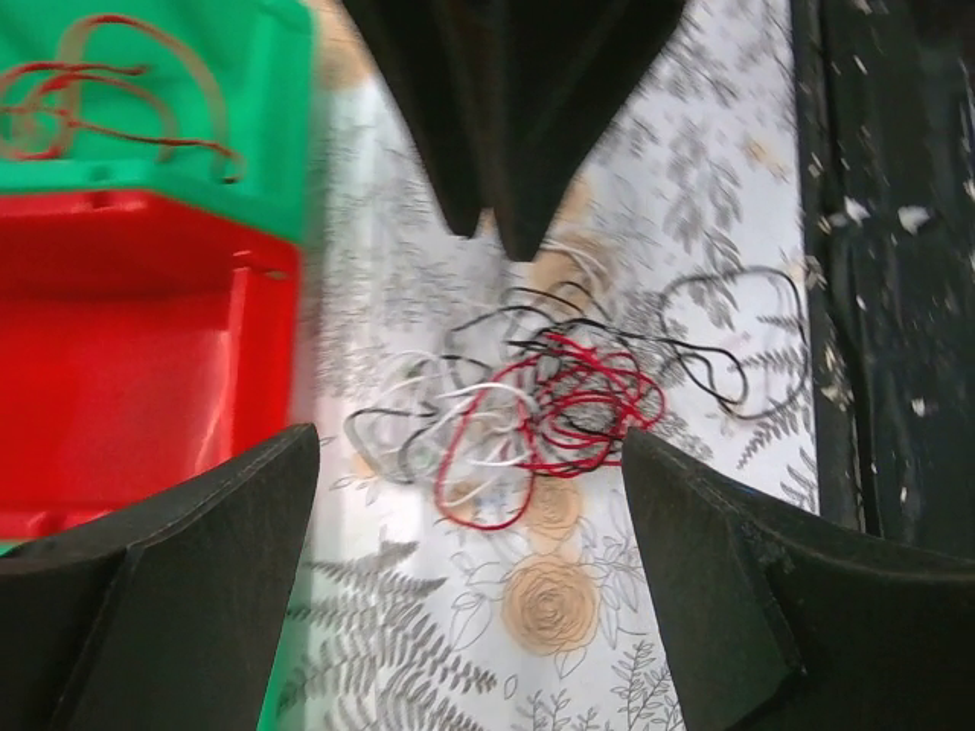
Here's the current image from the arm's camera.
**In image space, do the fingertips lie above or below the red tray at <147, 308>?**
Below.

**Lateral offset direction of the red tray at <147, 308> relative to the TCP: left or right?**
left

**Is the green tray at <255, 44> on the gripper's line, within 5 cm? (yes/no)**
No.

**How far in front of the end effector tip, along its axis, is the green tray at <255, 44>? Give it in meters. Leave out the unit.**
0.195

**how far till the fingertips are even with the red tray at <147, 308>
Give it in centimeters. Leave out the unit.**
12.0

